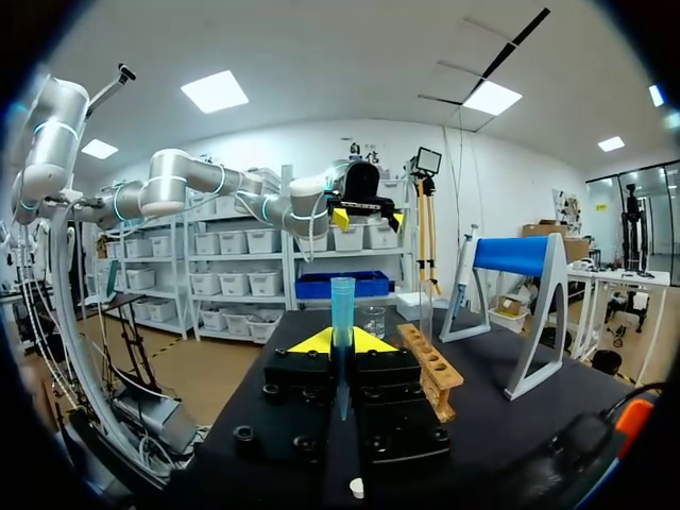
Query: Which has more distance from the camera: the surface at (449, 281) or the surface at (231, 357)?
Result: The surface at (449, 281).
Query: Can you tell me whether the surface at (431, 233) or the surface at (321, 143) is closer to the camera?
Result: The surface at (431, 233).
Query: Would you say the surface at (334, 128) lies more than 1 metre from where the camera is? Answer yes or no.
Result: Yes.
Query: what is distance of the surface at (308, 279) to the camera
(in m)
Result: Roughly 2.33 metres.
